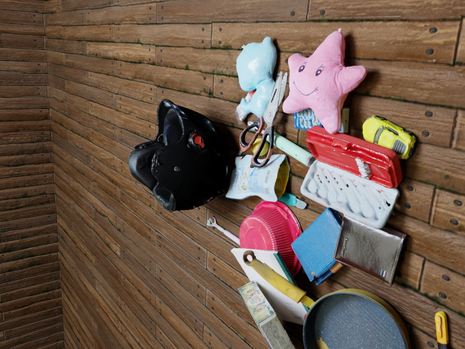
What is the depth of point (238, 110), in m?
1.02
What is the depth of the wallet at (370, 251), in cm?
79.1
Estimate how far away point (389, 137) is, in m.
0.73
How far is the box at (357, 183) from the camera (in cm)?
80.2
